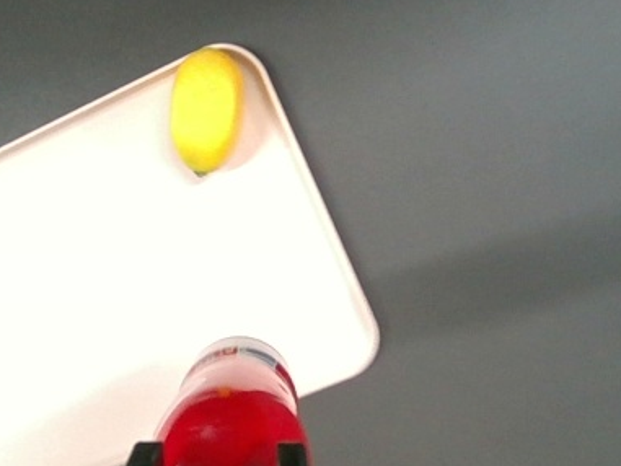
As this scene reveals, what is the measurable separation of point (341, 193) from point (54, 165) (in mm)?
214

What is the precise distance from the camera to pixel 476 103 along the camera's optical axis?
457 mm

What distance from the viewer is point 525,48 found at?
45.3 cm

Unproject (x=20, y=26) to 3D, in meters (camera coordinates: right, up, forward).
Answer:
(-0.210, 0.150, 0.442)

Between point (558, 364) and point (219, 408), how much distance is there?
38.5cm

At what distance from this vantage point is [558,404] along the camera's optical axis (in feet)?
1.596

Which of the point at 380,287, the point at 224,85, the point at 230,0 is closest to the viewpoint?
the point at 224,85

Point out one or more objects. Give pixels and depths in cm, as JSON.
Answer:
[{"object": "yellow fruit", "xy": [206, 111], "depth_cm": 40.1}]

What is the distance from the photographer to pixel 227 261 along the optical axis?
46.7cm

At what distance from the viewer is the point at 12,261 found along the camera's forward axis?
463 millimetres

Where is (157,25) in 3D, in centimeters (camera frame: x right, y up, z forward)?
(-11.0, 14.8, 44.5)

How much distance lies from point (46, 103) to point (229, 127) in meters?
0.150

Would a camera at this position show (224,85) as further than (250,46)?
No

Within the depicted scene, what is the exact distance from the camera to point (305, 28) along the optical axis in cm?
44.8

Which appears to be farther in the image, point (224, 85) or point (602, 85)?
point (602, 85)

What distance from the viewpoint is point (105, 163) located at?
0.455 metres

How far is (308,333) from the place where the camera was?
0.476 meters

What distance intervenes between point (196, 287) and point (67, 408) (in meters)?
0.146
